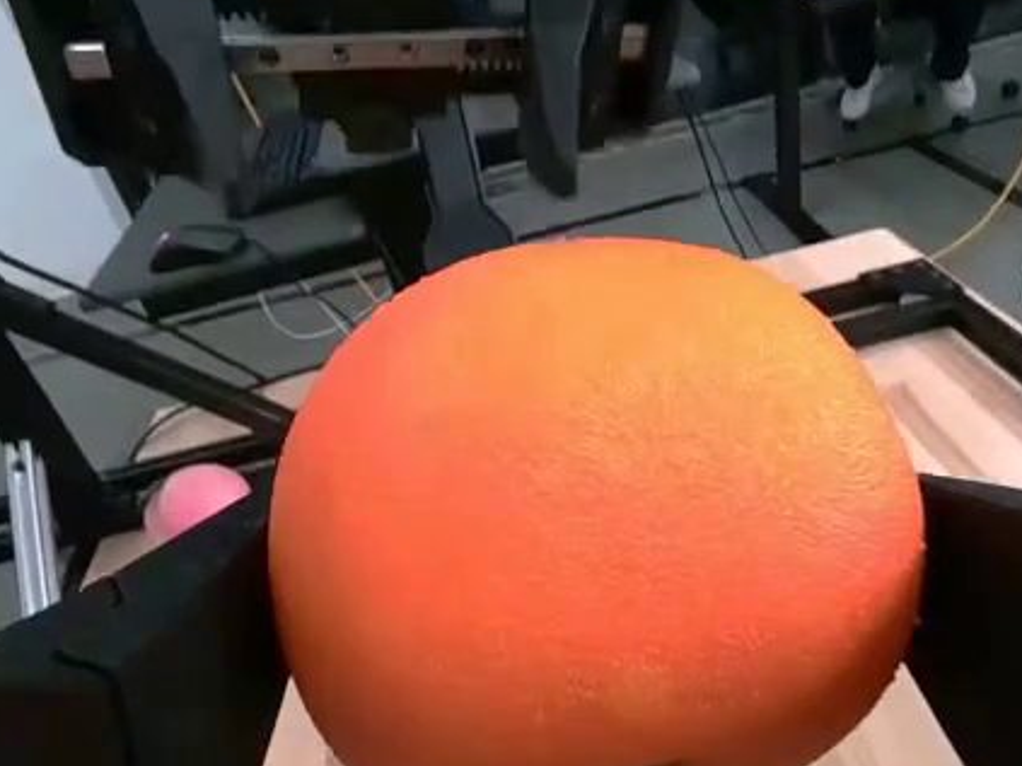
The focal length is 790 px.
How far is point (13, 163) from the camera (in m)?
2.763
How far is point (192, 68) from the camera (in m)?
0.192
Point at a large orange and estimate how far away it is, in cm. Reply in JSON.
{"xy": [597, 540], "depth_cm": 6.9}
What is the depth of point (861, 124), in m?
3.117
